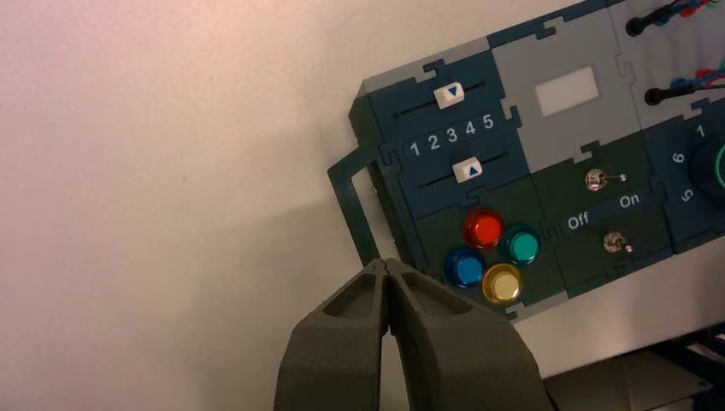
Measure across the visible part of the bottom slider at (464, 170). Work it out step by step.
Real size: about 2.0 cm
Edges: (454, 175), (480, 164)
Size in pixels = sqrt((480 - 454)^2 + (175 - 164)^2) = 28 px
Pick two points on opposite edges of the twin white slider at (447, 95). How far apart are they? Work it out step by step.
Real size: about 2.0 cm
Edges: (436, 100), (463, 89)
Size in pixels = sqrt((463 - 436)^2 + (100 - 89)^2) = 29 px
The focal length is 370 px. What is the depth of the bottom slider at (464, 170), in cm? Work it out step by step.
Distance from the camera = focal length * real size / size in pixels = 370 * 2.0 / 28 = 26.4 cm
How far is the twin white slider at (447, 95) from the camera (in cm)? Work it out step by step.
Distance from the camera = focal length * real size / size in pixels = 370 * 2.0 / 29 = 25.5 cm
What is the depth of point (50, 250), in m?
0.340
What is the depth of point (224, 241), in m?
0.354
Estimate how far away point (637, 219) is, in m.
0.299
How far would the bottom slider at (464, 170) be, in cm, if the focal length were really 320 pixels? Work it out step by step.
Distance from the camera = focal length * real size / size in pixels = 320 * 2.0 / 28 = 22.9 cm
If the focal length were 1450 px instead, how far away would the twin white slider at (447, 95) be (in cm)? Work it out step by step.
Distance from the camera = focal length * real size / size in pixels = 1450 * 2.0 / 29 = 100.0 cm
